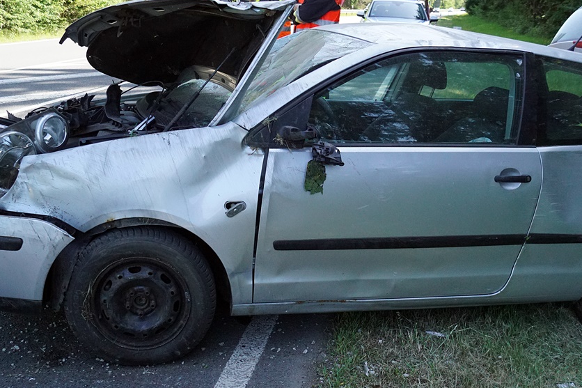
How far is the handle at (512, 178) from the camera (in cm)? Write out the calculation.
Endpoints: (494, 179), (531, 178)
Physical span ≈ 16.5 cm
Apparent span = √((531 − 494)² + (179 − 178)²) = 37 px
Focal length ≈ 630 px
Distance from the camera = focal length × physical span ÷ apparent span = 630 × 16.5 ÷ 37 = 280.9 cm
